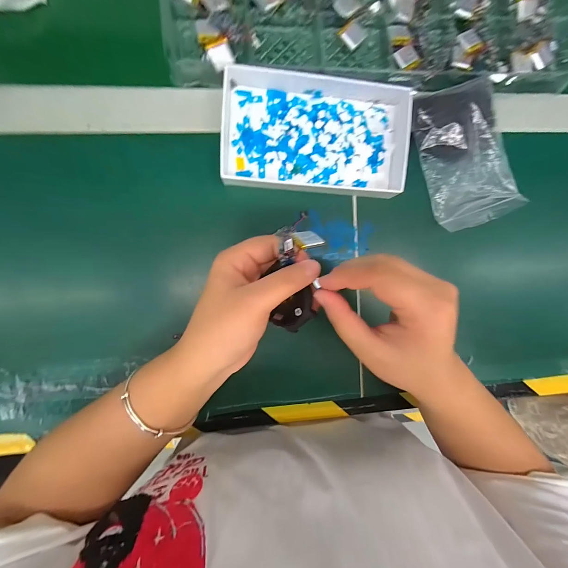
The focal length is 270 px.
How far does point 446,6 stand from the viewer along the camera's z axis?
282mm

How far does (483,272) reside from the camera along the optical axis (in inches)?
17.29

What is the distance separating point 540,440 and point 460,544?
567 millimetres

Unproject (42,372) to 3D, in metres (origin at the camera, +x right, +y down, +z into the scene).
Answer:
(-0.234, 0.085, 0.258)

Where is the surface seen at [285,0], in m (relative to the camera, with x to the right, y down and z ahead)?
(0.001, -0.282, 0.265)

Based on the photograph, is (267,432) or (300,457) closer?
(300,457)

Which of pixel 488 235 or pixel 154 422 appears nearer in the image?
pixel 154 422

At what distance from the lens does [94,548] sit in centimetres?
15.0

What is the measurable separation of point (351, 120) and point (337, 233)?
11.5 cm

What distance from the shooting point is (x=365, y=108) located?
0.892ft

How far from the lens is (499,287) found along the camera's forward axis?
16.49 inches

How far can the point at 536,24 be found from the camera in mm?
291

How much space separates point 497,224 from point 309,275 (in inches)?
15.45

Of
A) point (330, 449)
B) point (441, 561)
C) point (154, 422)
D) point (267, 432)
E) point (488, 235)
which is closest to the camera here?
point (441, 561)

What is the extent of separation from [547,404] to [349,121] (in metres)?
0.61

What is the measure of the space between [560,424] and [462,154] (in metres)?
0.55

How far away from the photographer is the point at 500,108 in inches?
25.69

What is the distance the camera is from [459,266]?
47.4cm

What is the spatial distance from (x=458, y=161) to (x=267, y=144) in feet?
0.64

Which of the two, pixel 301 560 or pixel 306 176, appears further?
pixel 306 176

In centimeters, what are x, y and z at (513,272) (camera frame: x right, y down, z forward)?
(34.5, -1.8, 40.0)

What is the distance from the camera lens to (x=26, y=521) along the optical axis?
183 mm

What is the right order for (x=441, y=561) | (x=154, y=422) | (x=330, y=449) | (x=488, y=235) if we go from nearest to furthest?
(x=441, y=561) → (x=154, y=422) → (x=330, y=449) → (x=488, y=235)
